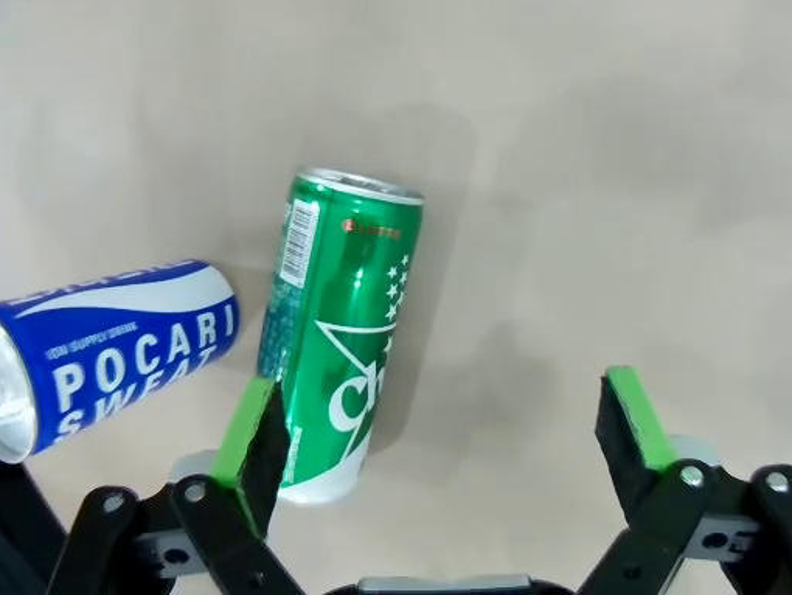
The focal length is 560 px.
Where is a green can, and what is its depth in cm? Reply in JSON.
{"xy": [350, 226], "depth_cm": 18.9}
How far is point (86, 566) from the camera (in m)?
0.067
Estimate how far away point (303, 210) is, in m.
0.192
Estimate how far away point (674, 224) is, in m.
0.214
